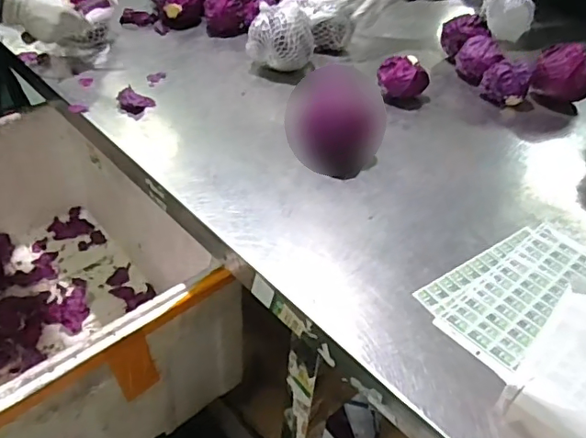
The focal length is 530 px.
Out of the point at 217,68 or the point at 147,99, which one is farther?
the point at 217,68

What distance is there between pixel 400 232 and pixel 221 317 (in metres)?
0.36

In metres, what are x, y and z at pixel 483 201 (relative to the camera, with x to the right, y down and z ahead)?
(0.281, -0.026, 0.781)

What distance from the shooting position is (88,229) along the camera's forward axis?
1.31 metres

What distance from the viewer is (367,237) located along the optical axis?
0.70 metres

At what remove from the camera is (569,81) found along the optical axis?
38.66 inches

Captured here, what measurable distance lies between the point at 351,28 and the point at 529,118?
398 millimetres

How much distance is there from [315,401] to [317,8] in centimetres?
75.2

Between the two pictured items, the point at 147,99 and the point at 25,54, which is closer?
the point at 147,99

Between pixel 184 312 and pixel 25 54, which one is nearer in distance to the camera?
pixel 184 312

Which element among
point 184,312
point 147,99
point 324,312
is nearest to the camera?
point 324,312

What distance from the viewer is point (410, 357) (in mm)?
579

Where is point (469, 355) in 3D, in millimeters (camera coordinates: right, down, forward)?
(191, 147, 583)

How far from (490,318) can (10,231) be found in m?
1.06

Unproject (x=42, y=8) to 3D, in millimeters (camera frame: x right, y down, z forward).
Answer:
(-434, -365, 896)

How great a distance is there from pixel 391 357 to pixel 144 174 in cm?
44.4

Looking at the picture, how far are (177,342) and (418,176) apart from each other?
452mm

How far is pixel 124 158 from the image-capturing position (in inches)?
32.39

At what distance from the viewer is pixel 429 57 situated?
1127 mm

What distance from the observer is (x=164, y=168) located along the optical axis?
79.3 cm

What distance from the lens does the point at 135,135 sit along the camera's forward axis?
33.34 inches

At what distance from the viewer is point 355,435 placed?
3.680 feet

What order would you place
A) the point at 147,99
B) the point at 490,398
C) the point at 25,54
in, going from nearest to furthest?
the point at 490,398 → the point at 147,99 → the point at 25,54
